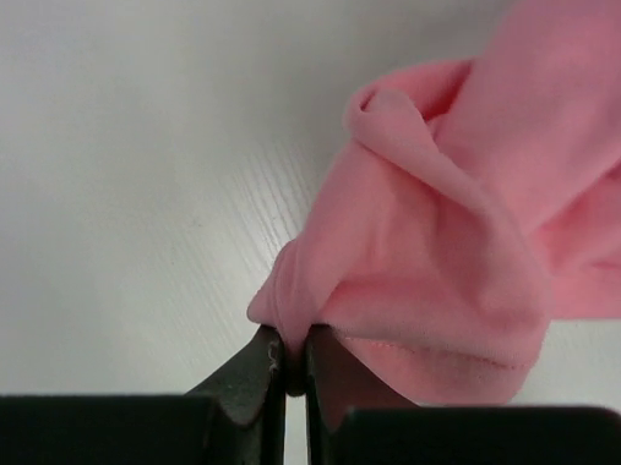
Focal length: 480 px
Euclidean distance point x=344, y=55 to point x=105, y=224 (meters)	0.177
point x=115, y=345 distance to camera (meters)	0.312
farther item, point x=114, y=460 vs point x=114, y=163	point x=114, y=163
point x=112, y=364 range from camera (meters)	0.315
